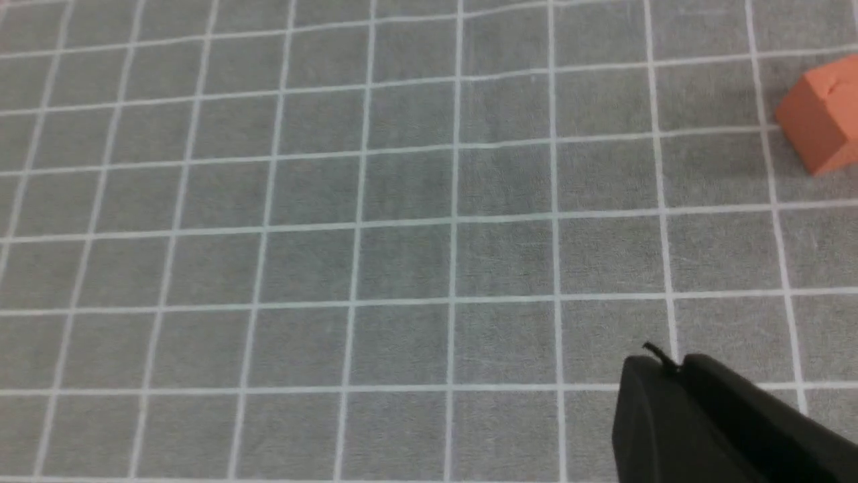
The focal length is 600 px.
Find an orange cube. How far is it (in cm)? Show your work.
Location: (818, 109)
Edge pixels: (816, 68), (816, 174)
Span in pixels = 174 - 68 = 106 px
Real span ≈ 4.6 cm
Depth = focal length · real span / span in pixels = 600 · 4.6 / 106 = 26.0 cm
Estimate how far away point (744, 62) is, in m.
0.293
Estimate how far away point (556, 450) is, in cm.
24.9
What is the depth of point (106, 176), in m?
0.325
